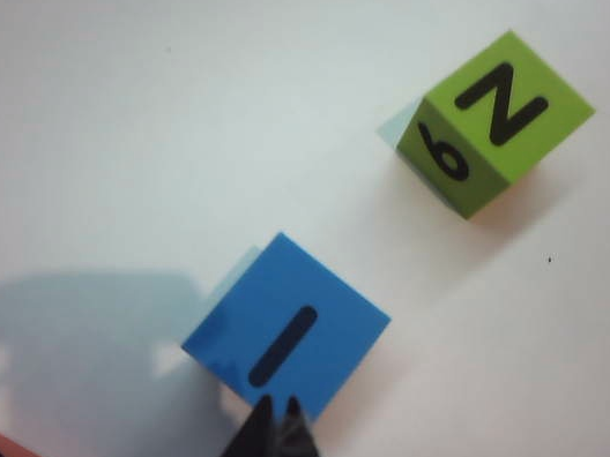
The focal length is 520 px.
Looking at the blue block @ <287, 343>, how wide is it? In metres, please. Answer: It's about 0.047 m across.
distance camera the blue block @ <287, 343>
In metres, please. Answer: Approximately 0.172 m.
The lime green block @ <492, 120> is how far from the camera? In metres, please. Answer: Somewhere near 0.204 m.
